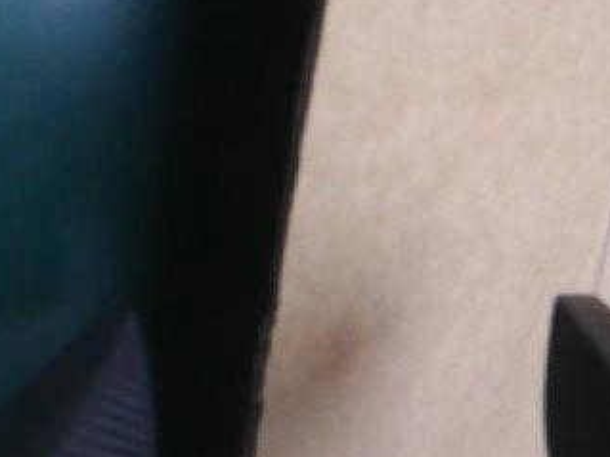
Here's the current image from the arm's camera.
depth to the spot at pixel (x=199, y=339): 158mm
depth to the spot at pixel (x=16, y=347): 146mm
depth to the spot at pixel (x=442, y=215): 148mm
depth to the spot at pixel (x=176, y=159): 145mm
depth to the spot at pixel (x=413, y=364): 157mm
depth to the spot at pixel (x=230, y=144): 148mm
